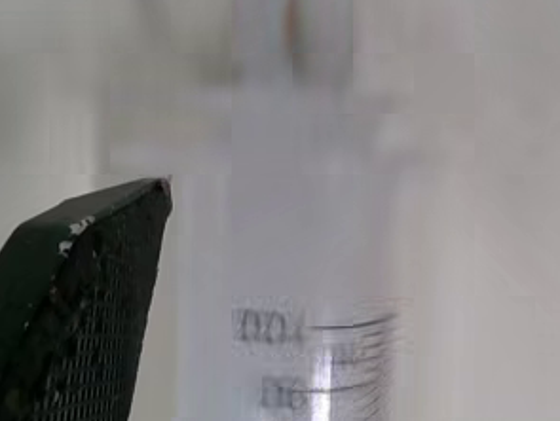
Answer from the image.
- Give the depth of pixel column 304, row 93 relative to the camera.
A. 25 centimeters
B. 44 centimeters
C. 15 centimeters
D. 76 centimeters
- C
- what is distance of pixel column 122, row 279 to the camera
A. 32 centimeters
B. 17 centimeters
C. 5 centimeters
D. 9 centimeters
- D
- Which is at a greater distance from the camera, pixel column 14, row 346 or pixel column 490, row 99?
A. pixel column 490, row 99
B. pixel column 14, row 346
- A
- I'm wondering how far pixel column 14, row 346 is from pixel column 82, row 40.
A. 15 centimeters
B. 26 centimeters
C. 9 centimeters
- C
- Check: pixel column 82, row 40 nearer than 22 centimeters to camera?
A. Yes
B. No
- A
